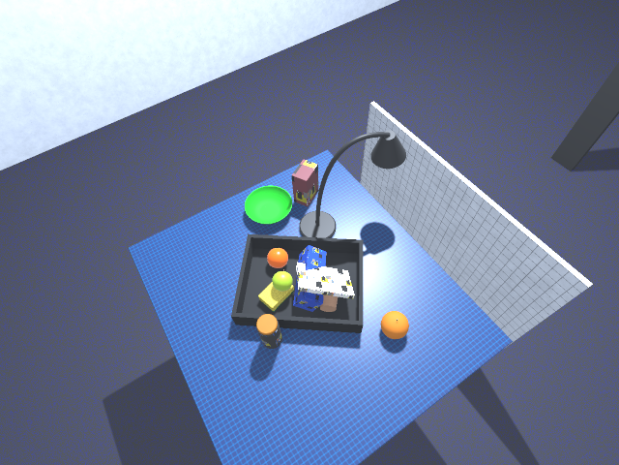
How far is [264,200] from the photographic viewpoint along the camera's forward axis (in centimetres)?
146.1

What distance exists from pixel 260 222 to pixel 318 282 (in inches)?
15.04

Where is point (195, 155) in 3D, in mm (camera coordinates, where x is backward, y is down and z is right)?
(-2777, -575, -850)

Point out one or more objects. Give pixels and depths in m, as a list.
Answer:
- sponge (274,296): 1.200 m
- bowl (268,204): 1.453 m
- book (324,281): 1.139 m
- box (305,182): 1.330 m

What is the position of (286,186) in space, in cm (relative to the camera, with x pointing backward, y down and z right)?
(-150.8, -18.7, -9.2)

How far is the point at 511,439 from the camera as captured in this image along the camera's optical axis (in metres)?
1.70

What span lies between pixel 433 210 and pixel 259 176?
1428mm

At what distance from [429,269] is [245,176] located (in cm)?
170.2

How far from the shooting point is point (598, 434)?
169.8cm

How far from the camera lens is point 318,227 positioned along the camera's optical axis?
4.496ft

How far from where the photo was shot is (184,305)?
123.5 cm

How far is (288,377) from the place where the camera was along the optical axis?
1098mm

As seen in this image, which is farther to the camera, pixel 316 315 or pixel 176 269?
pixel 176 269

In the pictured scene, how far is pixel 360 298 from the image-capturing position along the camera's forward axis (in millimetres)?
1148

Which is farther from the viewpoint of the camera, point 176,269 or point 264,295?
point 176,269

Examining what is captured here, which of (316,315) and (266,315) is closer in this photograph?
(266,315)

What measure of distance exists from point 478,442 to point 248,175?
2054mm

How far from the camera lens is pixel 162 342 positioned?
2.00m
